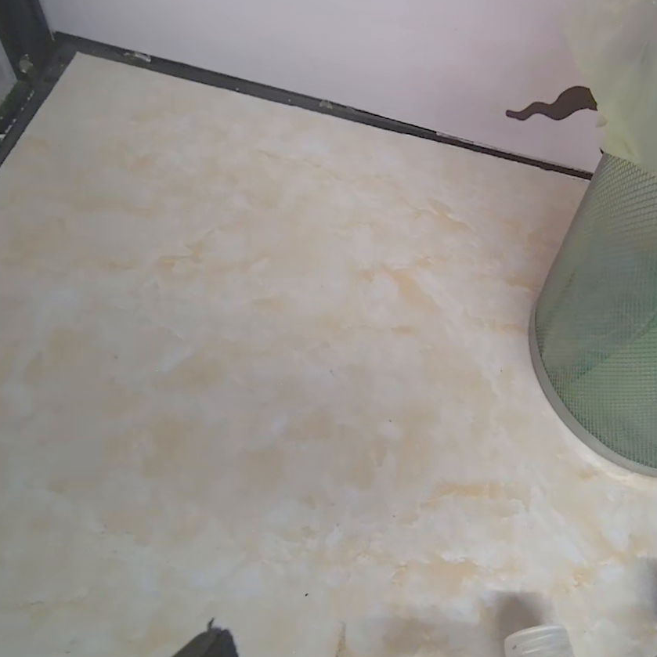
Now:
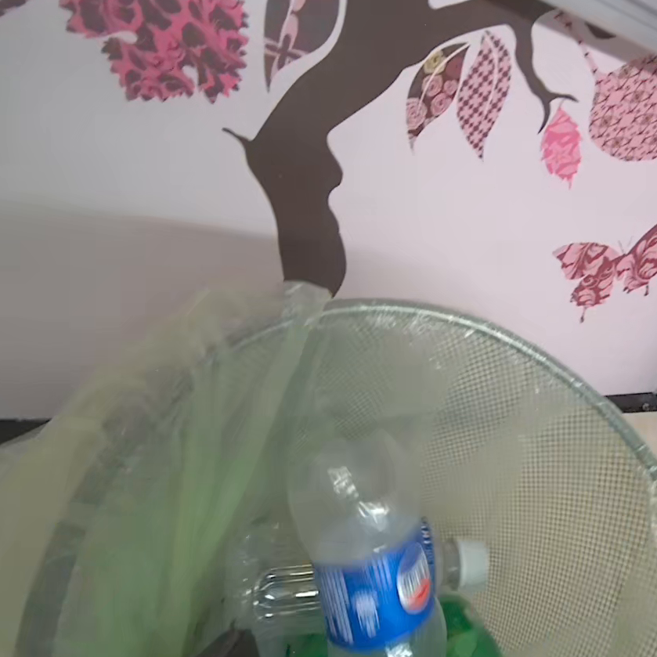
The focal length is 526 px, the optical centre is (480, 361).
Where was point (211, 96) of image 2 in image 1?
out of view
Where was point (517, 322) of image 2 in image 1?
out of view
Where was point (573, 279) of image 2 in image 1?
out of view
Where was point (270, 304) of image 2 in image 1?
out of view
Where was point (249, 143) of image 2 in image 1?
out of view
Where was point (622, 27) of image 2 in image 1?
out of view
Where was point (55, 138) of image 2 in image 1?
out of view
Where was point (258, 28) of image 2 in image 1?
out of view
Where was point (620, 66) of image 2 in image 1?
out of view
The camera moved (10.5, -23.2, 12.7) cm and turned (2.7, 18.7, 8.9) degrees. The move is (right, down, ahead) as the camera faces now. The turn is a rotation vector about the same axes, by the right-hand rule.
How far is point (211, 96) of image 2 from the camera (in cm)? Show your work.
Same point in image 1: out of view, so can't triangulate
Estimated depth ≈ 31.1 cm
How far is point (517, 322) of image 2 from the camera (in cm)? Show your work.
Same point in image 1: out of view, so can't triangulate
Estimated depth ≈ 60.6 cm
